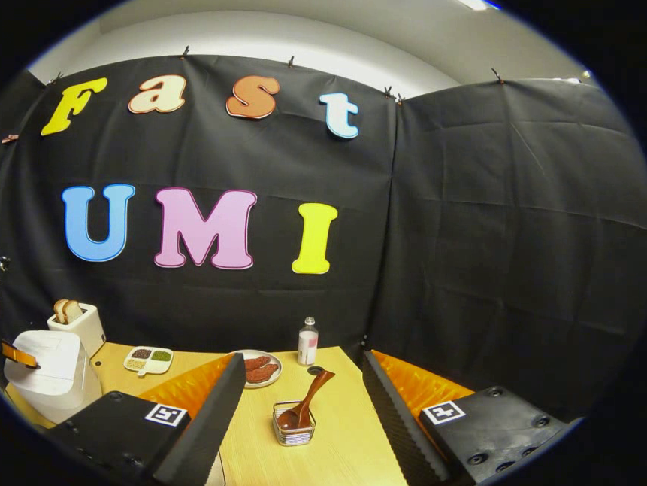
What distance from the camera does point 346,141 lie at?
968 millimetres

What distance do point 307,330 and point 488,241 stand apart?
0.71 m

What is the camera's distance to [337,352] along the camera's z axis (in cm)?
77.6

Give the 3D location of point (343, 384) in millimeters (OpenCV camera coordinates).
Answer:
(68, 459, 580)

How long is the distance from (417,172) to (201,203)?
0.90 meters

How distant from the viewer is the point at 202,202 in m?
0.74

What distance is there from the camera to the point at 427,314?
863 millimetres

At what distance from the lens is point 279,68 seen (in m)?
0.80

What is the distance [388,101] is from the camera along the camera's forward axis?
1068mm

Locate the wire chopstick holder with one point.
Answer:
[294, 427]

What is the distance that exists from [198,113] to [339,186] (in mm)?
665

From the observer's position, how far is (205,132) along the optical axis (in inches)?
28.25

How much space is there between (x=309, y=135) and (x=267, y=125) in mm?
182

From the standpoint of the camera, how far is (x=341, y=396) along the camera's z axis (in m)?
0.52

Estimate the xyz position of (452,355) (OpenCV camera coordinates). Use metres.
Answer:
(0.509, 0.481, 0.731)

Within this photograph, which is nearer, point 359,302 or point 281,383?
point 281,383

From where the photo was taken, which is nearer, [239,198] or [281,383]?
[281,383]

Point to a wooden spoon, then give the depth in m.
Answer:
[306,400], 0.383 m

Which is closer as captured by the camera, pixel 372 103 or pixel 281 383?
pixel 281 383
